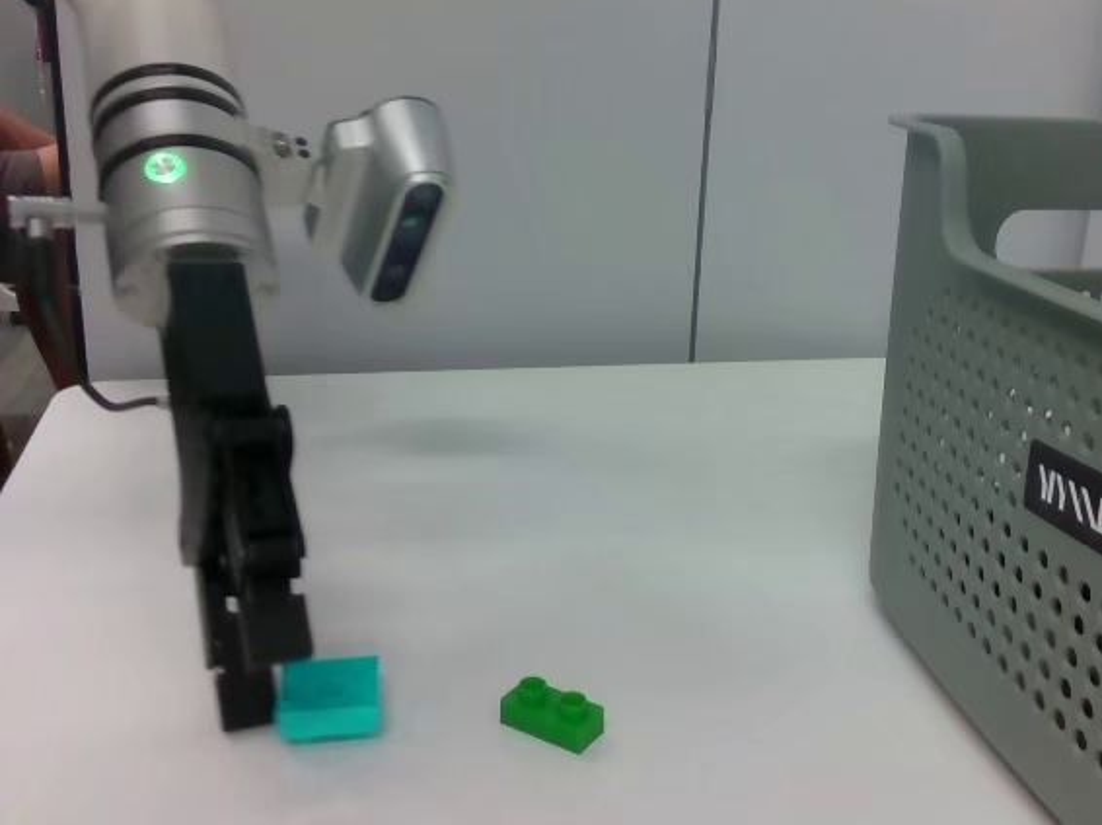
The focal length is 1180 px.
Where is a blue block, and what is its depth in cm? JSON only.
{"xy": [331, 697], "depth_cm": 39.2}
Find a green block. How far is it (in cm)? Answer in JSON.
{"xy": [565, 718], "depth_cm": 38.8}
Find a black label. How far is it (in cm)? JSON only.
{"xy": [1101, 512], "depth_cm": 32.3}
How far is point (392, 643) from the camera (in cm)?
44.3
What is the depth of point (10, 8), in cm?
195.6
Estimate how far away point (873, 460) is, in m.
0.64
